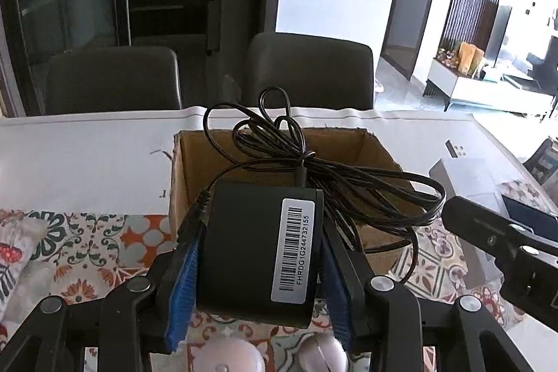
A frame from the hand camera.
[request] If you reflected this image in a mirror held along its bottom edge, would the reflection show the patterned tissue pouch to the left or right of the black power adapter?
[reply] Left.
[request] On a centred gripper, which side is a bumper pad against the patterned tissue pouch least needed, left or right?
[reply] Right.
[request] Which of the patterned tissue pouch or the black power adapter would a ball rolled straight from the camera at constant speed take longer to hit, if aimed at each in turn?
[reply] The patterned tissue pouch.
